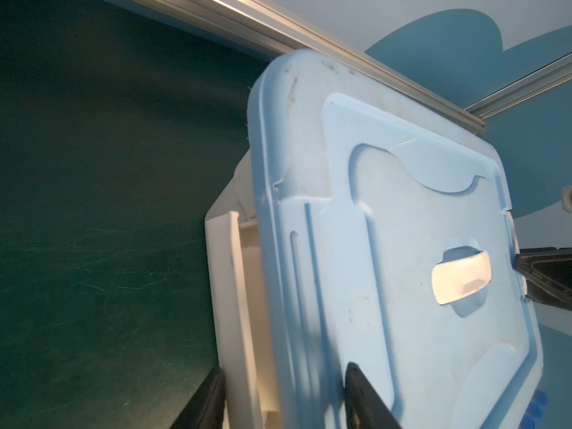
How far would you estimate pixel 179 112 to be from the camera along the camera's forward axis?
0.849 ft

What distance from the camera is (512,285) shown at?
23.0 cm

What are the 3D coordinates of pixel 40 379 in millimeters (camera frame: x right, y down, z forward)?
(-173, 108, 162)

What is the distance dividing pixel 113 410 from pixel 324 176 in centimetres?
23.2

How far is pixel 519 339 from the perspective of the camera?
21.6 centimetres

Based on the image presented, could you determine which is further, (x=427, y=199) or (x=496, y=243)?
(x=496, y=243)

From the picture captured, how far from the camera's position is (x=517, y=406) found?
18.1cm

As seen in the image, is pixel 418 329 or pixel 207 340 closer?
pixel 418 329

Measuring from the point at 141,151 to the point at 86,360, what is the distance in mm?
168

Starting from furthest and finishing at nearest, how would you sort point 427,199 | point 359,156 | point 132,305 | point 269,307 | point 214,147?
point 214,147 → point 132,305 → point 427,199 → point 359,156 → point 269,307

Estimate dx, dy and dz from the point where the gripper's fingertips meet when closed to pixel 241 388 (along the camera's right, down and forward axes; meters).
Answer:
(-0.017, 0.010, 0.002)

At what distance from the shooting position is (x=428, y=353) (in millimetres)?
130

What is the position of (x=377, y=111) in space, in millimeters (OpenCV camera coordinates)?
(52, -55, 140)

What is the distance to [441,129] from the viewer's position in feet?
0.595

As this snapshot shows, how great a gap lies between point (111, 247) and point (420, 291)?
23.4 cm

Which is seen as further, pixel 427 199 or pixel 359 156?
pixel 427 199

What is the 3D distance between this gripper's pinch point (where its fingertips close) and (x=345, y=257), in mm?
49

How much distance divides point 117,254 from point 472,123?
28.13 inches

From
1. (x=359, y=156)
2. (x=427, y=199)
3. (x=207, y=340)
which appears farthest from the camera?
(x=207, y=340)

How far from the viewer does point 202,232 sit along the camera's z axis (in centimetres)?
24.6

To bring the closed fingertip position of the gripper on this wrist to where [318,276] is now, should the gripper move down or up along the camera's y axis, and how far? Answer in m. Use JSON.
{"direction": "up", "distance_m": 0.033}

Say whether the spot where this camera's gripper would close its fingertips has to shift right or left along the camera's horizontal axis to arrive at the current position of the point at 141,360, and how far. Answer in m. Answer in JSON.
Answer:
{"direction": "left", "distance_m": 0.121}

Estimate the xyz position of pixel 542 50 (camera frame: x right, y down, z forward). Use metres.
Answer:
(0.457, -0.272, 0.446)

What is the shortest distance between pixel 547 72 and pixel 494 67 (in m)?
0.113

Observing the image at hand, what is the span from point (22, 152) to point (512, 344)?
16.73 inches

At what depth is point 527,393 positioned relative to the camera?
197 mm

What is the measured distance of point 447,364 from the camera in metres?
0.139
